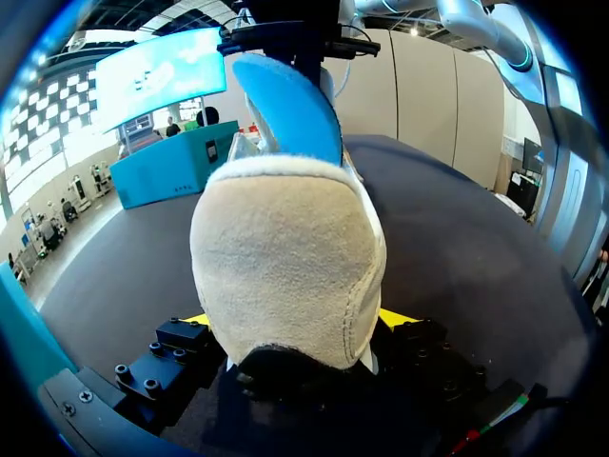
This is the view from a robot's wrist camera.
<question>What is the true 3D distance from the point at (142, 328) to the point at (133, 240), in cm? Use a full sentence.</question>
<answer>The point at (142, 328) and the point at (133, 240) sit about 21.5 centimetres from each other.</answer>
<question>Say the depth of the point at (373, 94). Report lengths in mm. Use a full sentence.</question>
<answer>The depth of the point at (373, 94) is 1639 millimetres.</answer>
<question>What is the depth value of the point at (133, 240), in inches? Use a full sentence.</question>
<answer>Relative to the camera, the point at (133, 240) sits at a depth of 10.3 inches.</answer>
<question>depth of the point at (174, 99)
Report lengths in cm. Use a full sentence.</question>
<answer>The point at (174, 99) is at a depth of 98.6 centimetres.</answer>
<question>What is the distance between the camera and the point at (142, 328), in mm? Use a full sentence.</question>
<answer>The distance between the lens and the point at (142, 328) is 126 millimetres.</answer>
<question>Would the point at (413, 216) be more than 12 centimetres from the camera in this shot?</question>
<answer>yes</answer>
